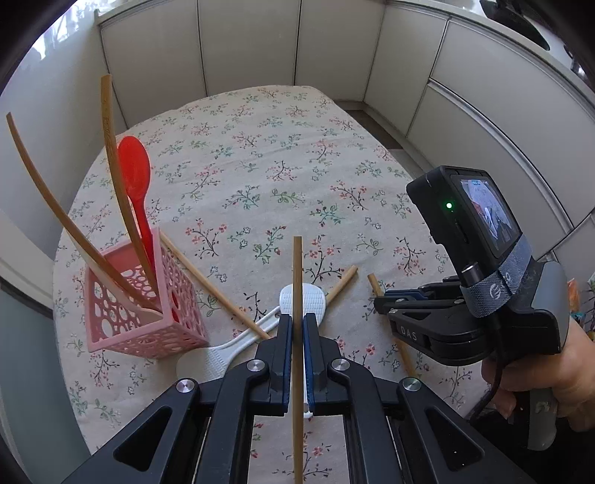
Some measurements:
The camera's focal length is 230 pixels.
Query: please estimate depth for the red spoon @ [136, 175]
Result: About 11.9 centimetres
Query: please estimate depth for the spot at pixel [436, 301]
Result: About 14.1 centimetres
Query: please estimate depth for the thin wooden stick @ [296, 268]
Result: About 13.9 centimetres
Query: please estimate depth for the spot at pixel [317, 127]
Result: About 40.1 centimetres
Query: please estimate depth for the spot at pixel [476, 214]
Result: About 8.5 centimetres
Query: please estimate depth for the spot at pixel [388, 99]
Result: About 83.9 centimetres
